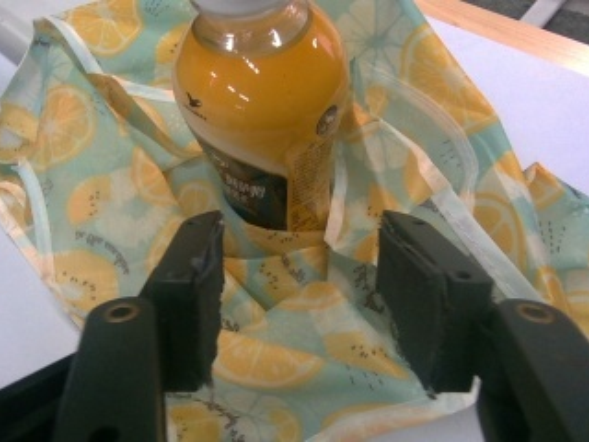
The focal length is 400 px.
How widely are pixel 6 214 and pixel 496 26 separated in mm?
404

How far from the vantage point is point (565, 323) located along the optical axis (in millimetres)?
66

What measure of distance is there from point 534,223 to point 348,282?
3.01 inches

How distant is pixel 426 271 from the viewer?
0.079 meters

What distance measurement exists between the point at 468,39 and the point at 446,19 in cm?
5.5

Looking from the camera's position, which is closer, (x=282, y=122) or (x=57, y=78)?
(x=282, y=122)

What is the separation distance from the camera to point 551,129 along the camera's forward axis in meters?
0.271

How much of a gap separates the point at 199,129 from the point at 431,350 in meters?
0.097

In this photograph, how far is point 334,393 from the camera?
16.4 cm

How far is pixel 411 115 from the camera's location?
0.200 metres

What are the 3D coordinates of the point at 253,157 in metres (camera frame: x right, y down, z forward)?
(-0.014, -0.022, 0.137)

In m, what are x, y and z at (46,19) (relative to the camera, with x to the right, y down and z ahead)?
(-0.148, -0.121, 0.228)

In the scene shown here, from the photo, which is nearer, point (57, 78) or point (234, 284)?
point (234, 284)

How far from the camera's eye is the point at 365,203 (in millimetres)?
192

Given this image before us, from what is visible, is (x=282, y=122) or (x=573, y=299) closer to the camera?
(x=282, y=122)

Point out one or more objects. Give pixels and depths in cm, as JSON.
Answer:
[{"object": "cloth", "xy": [109, 212], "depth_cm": 20.5}, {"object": "bottle", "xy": [264, 102], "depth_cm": 12.1}]

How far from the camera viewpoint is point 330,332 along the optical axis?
0.563ft

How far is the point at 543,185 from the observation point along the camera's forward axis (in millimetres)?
191
